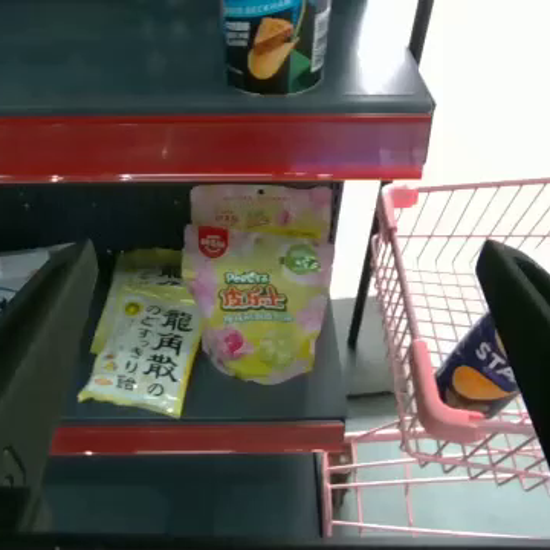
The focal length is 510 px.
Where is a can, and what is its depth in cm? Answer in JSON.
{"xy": [275, 29], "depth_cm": 29.1}
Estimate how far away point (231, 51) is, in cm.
31.4
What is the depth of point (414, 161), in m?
0.324
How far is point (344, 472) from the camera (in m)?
1.002
